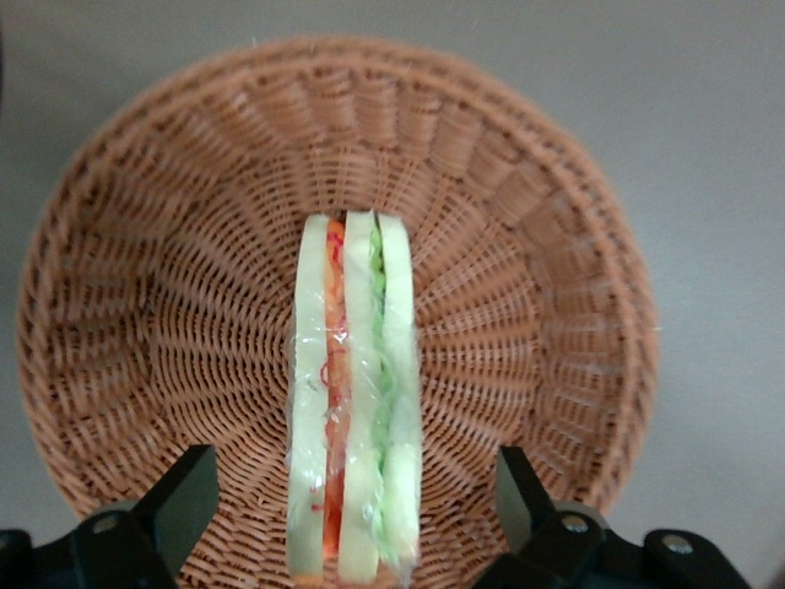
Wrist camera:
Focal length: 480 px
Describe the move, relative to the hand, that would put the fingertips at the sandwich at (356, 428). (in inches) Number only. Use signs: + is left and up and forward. +0.1, +0.2, +0.3
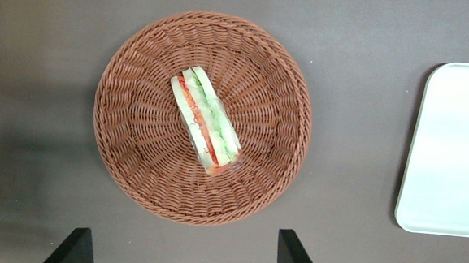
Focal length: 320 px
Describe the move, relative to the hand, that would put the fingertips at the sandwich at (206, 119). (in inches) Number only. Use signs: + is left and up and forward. -0.3, +1.2, +9.0
